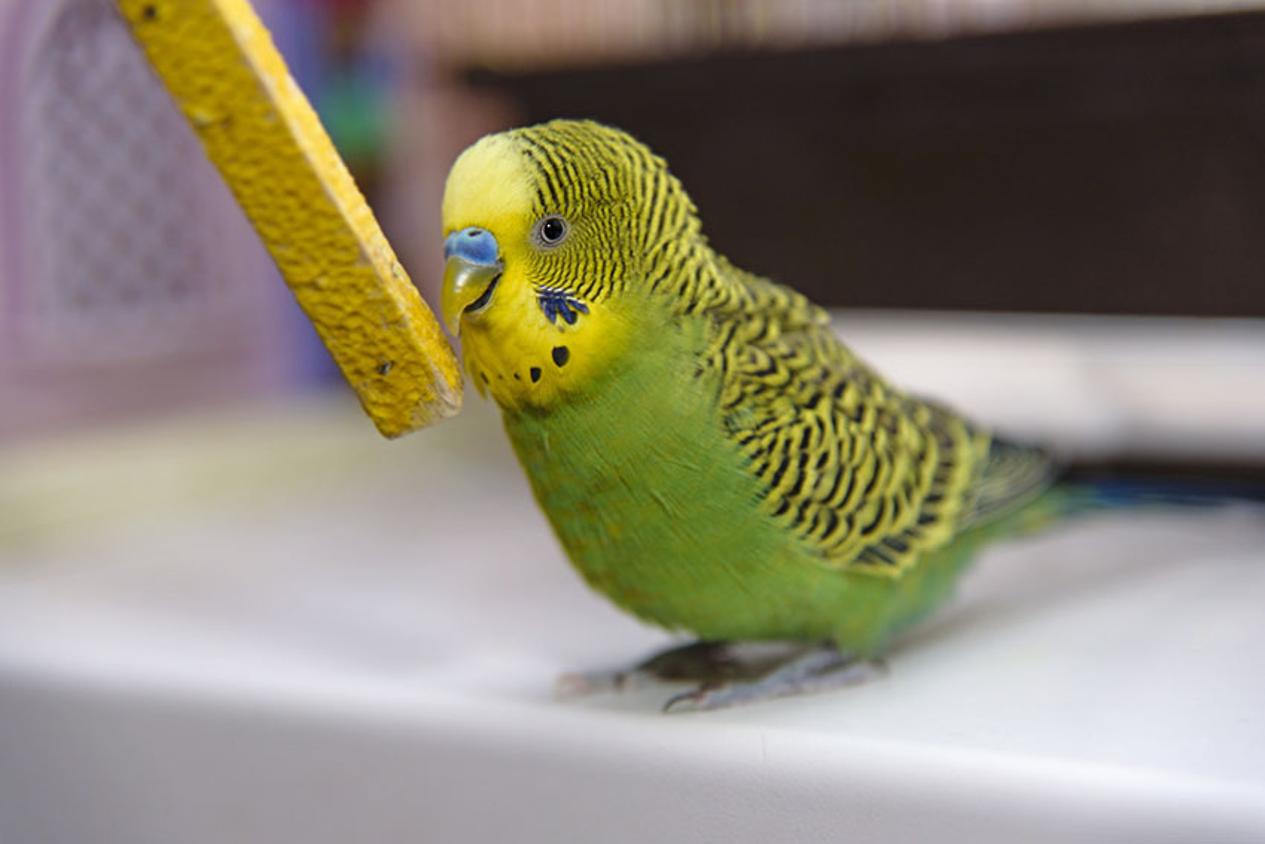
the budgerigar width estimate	4 centimetres
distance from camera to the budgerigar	23 centimetres
